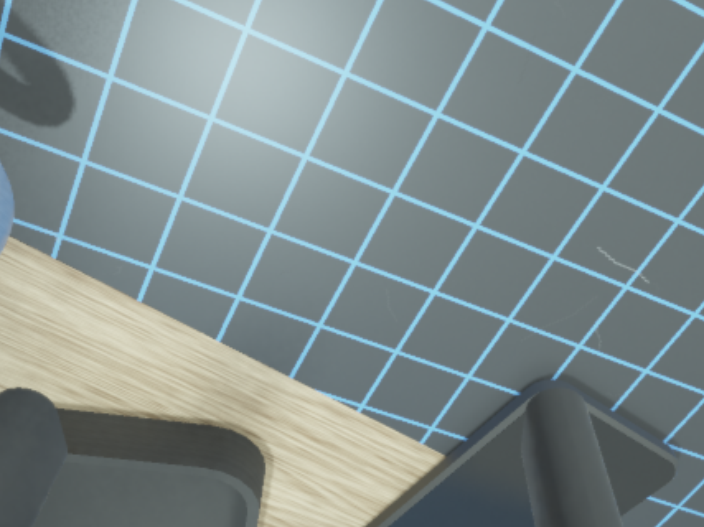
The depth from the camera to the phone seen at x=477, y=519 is 30 centimetres.
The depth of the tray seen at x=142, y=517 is 31 centimetres.
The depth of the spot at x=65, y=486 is 30 centimetres.
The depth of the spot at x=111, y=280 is 25 centimetres.
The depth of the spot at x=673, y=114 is 21 centimetres.
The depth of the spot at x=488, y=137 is 22 centimetres.
